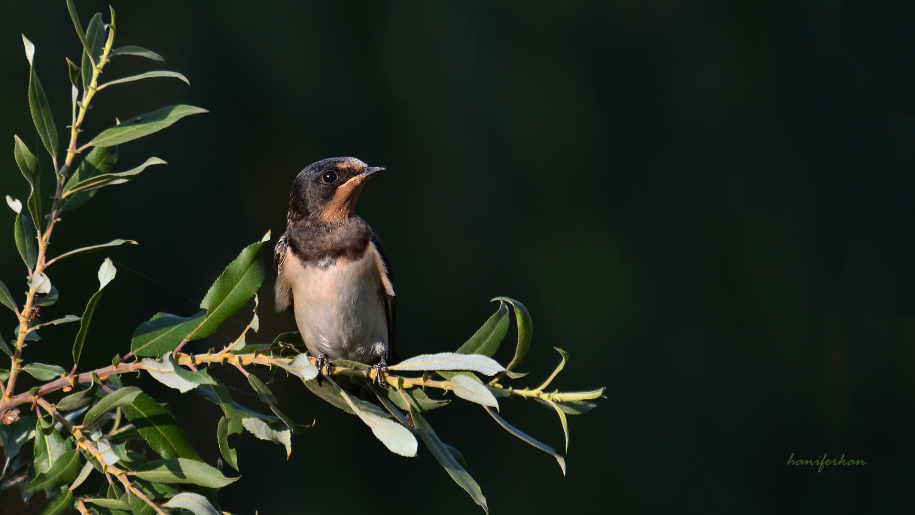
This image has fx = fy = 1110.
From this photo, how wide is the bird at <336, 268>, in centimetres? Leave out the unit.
4.6

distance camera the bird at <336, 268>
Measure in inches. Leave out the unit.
17.7

